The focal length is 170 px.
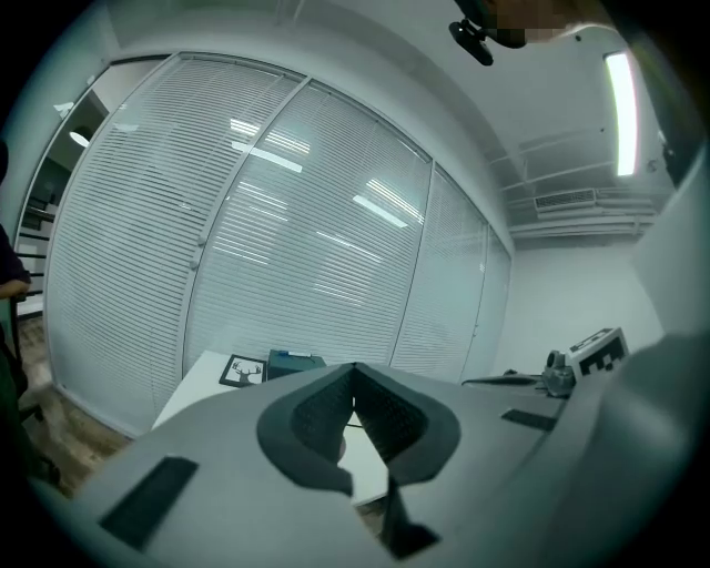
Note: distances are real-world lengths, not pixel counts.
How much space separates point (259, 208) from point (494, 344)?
110.53 inches

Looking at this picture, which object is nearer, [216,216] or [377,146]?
[216,216]

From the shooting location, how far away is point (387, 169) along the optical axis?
902 mm

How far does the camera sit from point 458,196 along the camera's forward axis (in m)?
1.267

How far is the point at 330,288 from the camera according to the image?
768 mm

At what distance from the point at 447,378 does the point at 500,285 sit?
1.446m

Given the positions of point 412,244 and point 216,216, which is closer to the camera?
point 216,216

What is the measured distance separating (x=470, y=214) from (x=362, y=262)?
52.33 inches

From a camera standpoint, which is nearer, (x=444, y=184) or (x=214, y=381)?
(x=214, y=381)

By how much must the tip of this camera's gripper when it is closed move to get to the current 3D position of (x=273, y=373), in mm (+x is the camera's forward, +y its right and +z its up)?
(408, -299, -274)

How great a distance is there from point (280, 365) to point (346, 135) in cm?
118.6

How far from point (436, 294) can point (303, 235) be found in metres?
0.952

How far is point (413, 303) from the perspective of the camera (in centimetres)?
100.8

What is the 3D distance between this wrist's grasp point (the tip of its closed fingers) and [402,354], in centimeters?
100.9

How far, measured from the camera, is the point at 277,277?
0.662 m

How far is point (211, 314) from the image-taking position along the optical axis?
54.0 centimetres

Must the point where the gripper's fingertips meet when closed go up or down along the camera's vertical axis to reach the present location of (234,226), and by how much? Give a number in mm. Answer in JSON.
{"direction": "up", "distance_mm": 277}

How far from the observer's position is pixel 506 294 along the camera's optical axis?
1914mm

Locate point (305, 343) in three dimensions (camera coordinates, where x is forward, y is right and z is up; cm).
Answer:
(72.1, -22.6, -28.2)

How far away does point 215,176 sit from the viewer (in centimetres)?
51.0

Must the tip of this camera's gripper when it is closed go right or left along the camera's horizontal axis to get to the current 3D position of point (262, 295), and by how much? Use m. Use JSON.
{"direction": "left", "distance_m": 0.390}

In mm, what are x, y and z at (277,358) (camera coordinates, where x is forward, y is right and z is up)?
(574, -296, -296)

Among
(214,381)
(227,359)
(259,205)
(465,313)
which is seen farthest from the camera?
(465,313)

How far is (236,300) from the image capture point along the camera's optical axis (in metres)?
0.589

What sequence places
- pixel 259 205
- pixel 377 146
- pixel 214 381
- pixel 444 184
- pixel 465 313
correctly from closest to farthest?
pixel 214 381 < pixel 259 205 < pixel 377 146 < pixel 444 184 < pixel 465 313

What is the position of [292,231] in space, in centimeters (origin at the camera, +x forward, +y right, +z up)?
(68.1, -27.2, 22.0)

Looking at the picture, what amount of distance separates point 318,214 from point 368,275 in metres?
0.389
